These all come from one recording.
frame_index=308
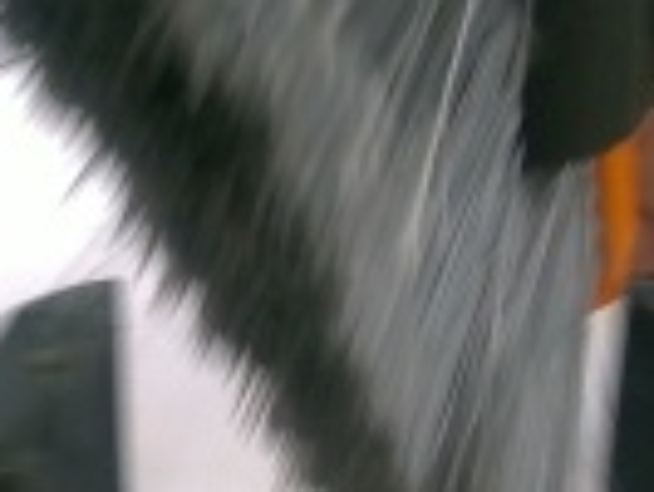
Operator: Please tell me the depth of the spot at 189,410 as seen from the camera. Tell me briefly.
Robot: I'd say 32 centimeters.
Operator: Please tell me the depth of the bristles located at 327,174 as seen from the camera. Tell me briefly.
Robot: That's 7 centimeters.
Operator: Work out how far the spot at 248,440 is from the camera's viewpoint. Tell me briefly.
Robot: Around 31 centimeters.
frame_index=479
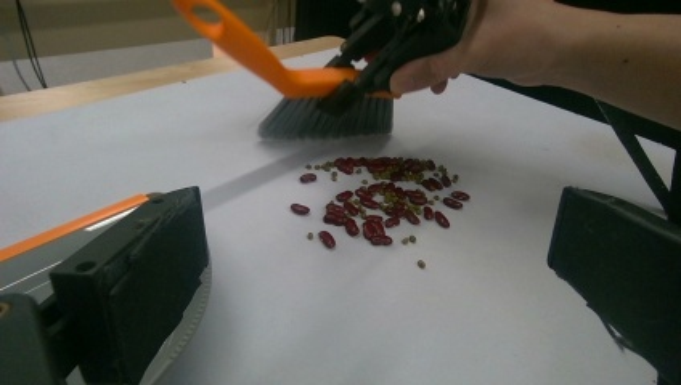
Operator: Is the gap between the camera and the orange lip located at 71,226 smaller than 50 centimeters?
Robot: Yes
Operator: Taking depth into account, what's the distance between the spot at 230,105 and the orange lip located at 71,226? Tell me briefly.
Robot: About 21 centimeters.
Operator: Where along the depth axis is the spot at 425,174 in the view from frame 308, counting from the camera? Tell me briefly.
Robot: The spot at 425,174 in the view from frame 308 sits about 9 centimeters away.
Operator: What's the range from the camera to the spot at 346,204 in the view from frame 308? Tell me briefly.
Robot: Somewhere near 8 centimeters.
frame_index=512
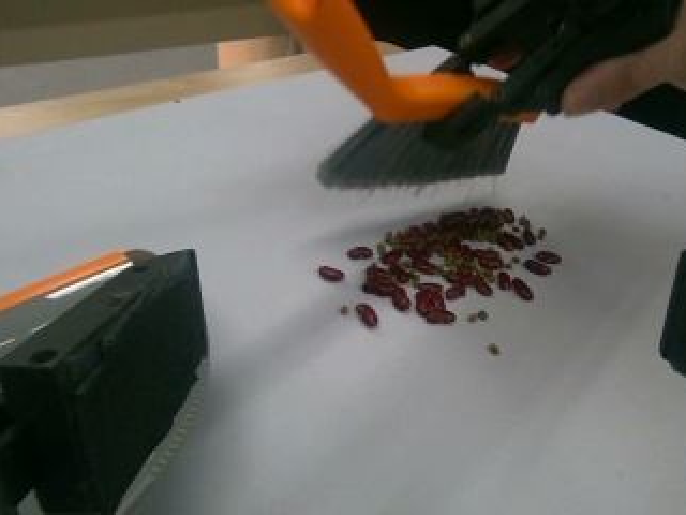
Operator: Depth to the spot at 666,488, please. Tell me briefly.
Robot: About 18 centimeters from the camera.
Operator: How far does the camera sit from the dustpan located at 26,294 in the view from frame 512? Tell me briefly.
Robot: Depth: 24 centimeters.
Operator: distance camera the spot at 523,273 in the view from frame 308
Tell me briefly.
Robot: The depth is 11 centimeters.
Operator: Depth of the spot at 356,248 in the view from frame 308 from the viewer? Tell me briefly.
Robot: The spot at 356,248 in the view from frame 308 sits about 8 centimeters away.
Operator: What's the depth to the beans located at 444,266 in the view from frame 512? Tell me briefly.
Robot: It's roughly 28 centimeters from the lens.
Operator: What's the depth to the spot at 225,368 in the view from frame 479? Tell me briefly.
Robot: It's about 17 centimeters away.
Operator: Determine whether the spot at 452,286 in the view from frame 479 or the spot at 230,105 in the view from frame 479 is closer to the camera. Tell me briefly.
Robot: The spot at 452,286 in the view from frame 479 is nearer the lens.
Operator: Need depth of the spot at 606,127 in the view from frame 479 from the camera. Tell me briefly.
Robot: Close to 49 centimeters.
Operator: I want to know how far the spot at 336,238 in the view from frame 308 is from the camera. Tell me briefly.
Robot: Maybe 8 centimeters.
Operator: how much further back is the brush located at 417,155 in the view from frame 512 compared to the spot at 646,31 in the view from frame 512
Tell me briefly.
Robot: Roughly 8 centimeters.
